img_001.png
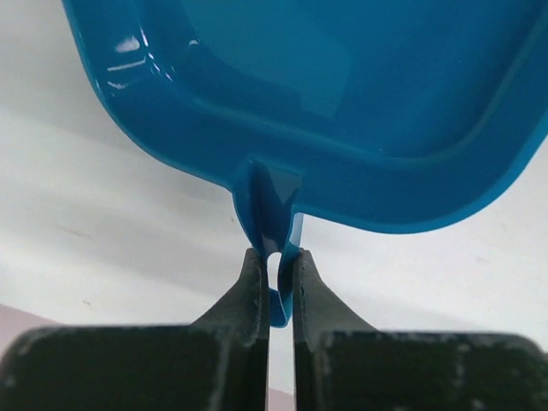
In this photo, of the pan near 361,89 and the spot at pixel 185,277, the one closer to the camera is the pan near 361,89.
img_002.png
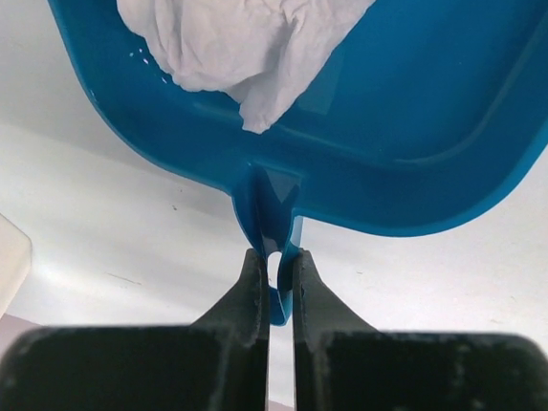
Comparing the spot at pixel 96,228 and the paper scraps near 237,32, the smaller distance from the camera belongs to the paper scraps near 237,32.
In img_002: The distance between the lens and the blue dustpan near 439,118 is 11.2 centimetres.
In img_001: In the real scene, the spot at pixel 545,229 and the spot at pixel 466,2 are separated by 10.2 centimetres, point to point.
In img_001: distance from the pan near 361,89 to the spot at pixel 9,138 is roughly 16.8 centimetres
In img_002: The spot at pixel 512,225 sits 13.0 centimetres from the camera.
